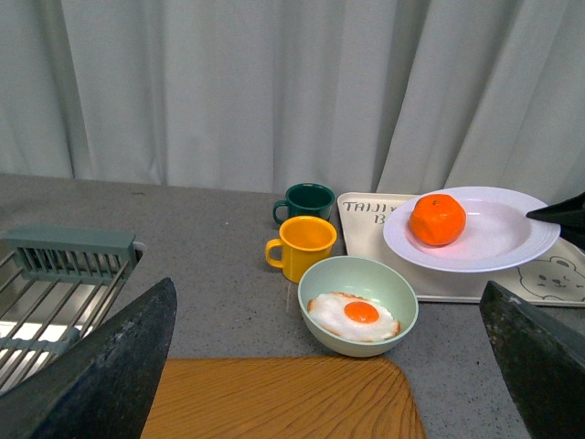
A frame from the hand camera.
1. At which pixel can you see the dish rack, and how far away, in inches? Not visible? Then just say null.
55,284, 21.8 inches
2. What's the z-distance of the point at 537,277 from the camera? Use inches.
21.0 inches
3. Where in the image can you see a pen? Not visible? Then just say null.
null
